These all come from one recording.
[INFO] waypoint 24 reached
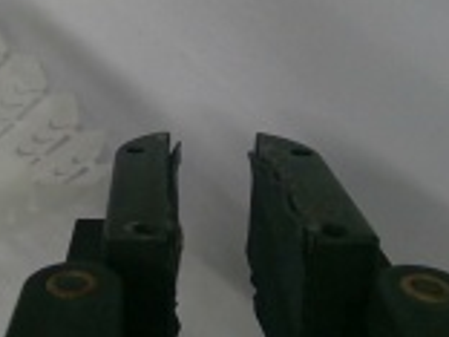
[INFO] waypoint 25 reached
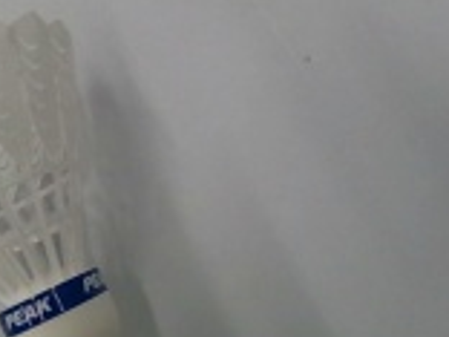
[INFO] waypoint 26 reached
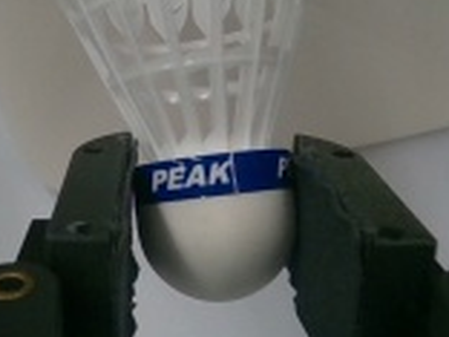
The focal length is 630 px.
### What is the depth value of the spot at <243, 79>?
About 8.9 centimetres

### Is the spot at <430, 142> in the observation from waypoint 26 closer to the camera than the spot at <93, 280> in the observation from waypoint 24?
No

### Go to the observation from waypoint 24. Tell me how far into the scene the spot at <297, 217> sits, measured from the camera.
About 8.0 centimetres

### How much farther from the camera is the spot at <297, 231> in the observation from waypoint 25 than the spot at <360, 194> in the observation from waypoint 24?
3.5 centimetres

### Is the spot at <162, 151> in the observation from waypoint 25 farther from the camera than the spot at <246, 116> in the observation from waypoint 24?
Yes

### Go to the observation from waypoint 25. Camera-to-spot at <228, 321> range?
About 15.8 centimetres

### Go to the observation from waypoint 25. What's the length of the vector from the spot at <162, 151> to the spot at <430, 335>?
About 8.1 centimetres

